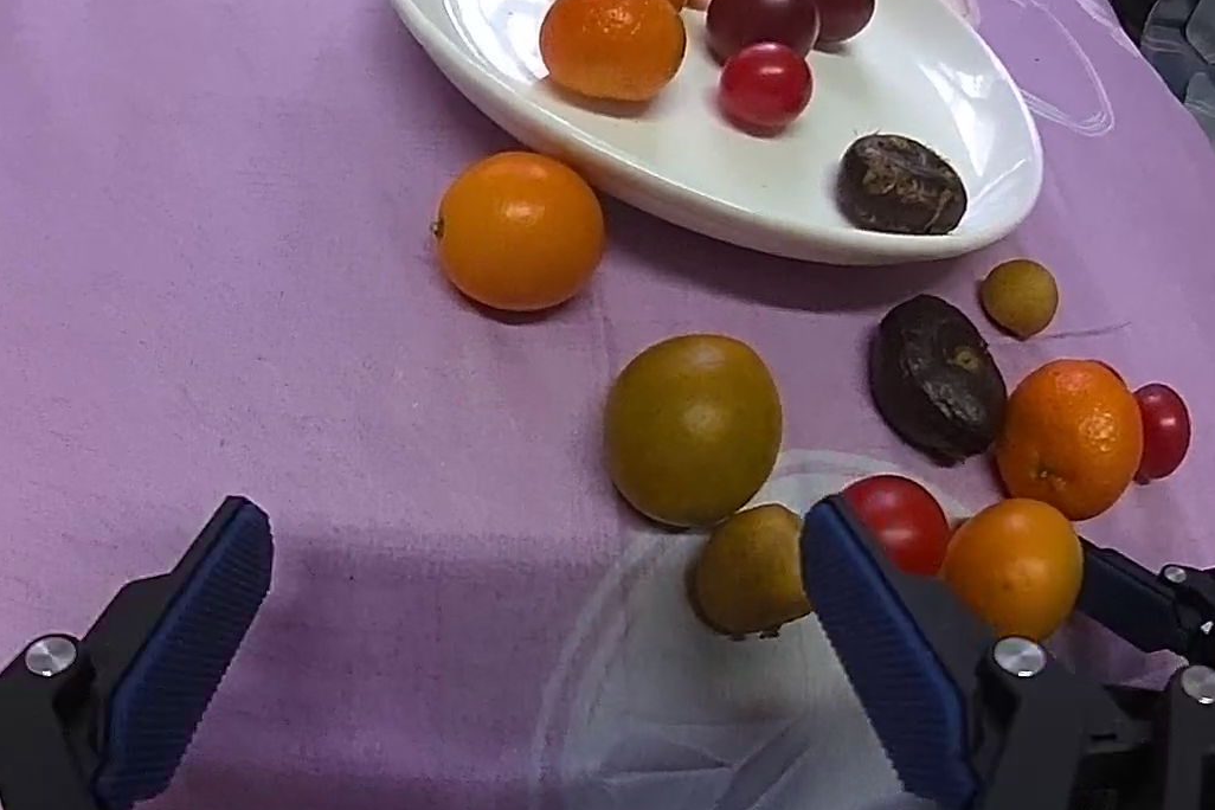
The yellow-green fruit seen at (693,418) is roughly 36 millimeters across.
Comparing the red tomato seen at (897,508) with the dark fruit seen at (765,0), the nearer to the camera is the red tomato.
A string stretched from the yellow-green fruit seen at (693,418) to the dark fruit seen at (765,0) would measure 160 millimeters.
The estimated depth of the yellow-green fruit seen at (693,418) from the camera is 135 millimeters.
